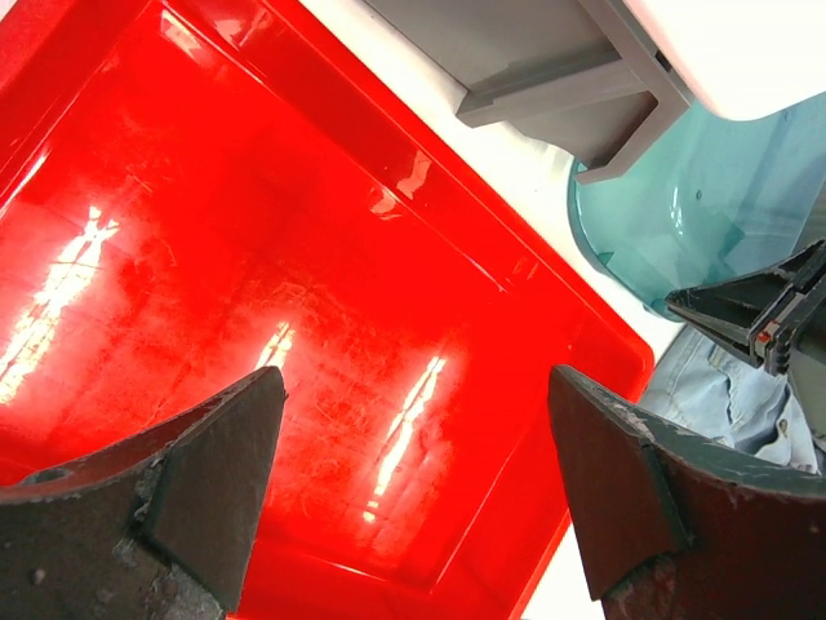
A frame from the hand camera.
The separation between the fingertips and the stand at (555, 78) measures 8.2 in.
